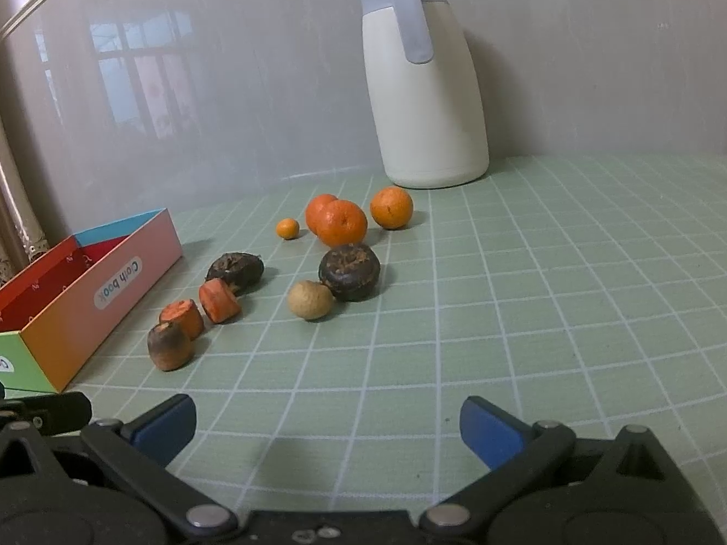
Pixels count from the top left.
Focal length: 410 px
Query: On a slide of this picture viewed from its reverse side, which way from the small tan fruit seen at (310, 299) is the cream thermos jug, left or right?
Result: Left.
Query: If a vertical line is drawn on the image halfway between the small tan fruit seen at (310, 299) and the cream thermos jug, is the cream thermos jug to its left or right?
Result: Right.
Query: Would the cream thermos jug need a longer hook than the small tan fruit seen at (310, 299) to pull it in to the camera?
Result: Yes.
